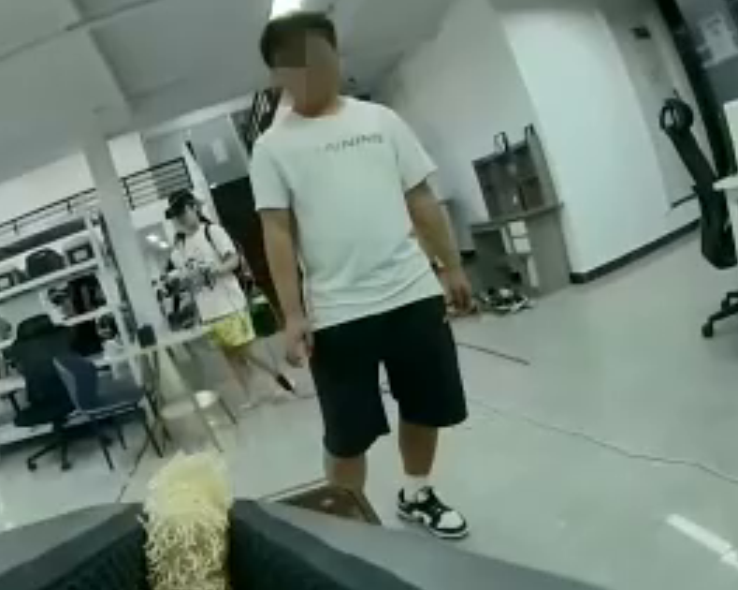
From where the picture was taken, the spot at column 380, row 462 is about 1.91 meters away.
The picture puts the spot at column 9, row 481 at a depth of 2.13 meters.
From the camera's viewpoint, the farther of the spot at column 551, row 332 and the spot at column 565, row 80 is the spot at column 565, row 80.
